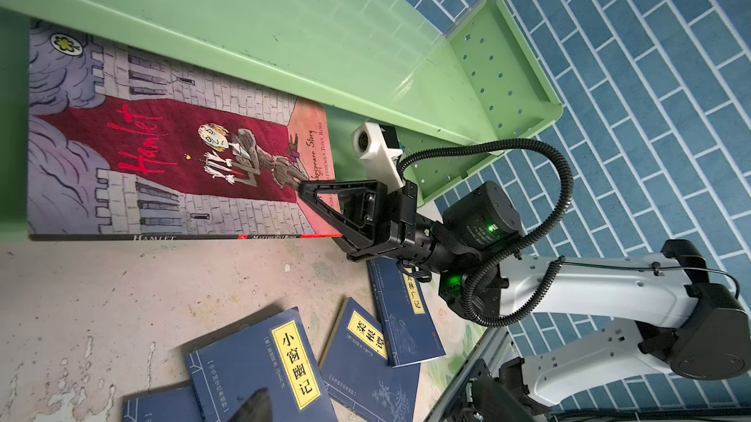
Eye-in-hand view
**Question:** If the gripper traveled in a straight line from the camera to each object, which trip would be longer, the red-and-grey castle-cover book located at column 169, row 149 or the dark blue book located at column 265, row 356?
**Answer:** the dark blue book

**Question:** Say the red-and-grey castle-cover book located at column 169, row 149 is blown leftward. Does it drift toward the edge or the middle of the image?
**Answer:** the edge

**Question:** If depth is the z coordinate along the optical axis, pointing away from the lens, is the depth of the dark blue book located at column 265, row 356 higher than that of the red-and-grey castle-cover book located at column 169, row 149?
**Answer:** yes

**Question:** Scanning sideways across the image, starting from which edge, right or left, would the red-and-grey castle-cover book located at column 169, row 149 turn up later?
**Answer:** right

